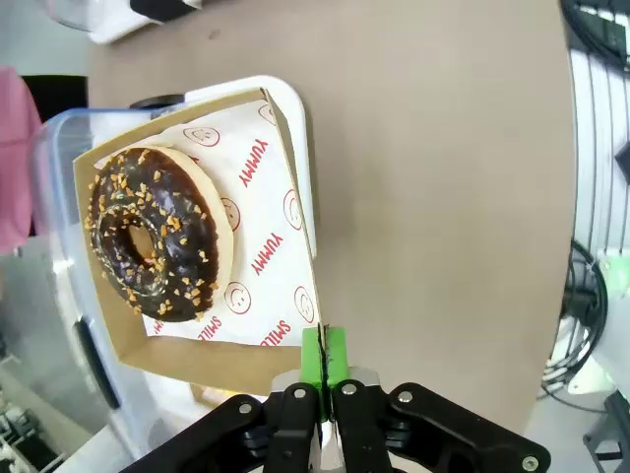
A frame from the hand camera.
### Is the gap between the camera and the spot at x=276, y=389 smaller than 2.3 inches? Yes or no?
No

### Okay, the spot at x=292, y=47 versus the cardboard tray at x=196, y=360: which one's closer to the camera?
The cardboard tray at x=196, y=360 is in front.

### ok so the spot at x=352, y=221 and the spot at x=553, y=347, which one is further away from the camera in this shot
the spot at x=553, y=347

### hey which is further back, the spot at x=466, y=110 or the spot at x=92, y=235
the spot at x=466, y=110

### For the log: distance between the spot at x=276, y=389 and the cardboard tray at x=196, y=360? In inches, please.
It comes to 3.5 inches.

